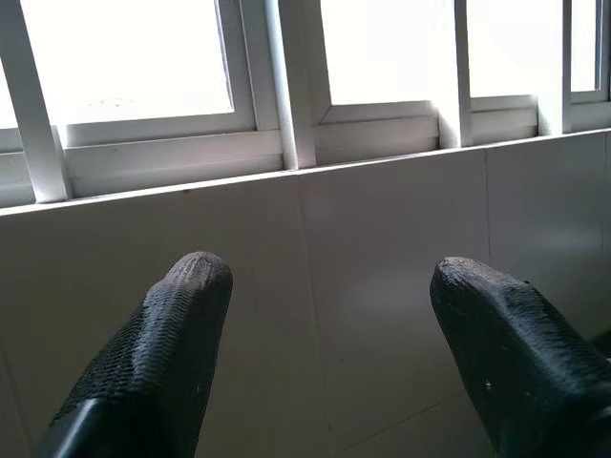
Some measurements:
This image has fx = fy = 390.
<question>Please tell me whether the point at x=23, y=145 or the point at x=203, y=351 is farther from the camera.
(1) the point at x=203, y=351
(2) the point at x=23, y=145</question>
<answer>2</answer>
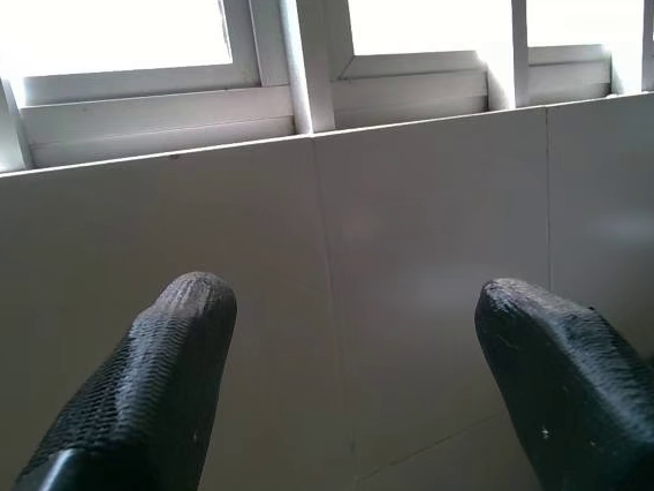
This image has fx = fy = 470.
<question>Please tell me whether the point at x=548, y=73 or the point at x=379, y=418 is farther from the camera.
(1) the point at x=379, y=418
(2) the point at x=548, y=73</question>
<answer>2</answer>
